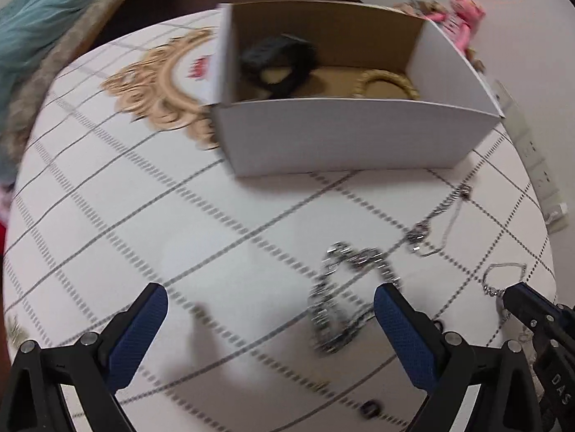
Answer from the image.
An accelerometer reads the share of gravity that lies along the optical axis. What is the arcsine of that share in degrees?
70
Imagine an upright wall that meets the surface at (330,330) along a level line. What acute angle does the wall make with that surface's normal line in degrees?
2
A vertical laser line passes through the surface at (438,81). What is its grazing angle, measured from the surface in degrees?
2
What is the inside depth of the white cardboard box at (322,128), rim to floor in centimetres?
6.8
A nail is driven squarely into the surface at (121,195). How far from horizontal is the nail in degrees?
90
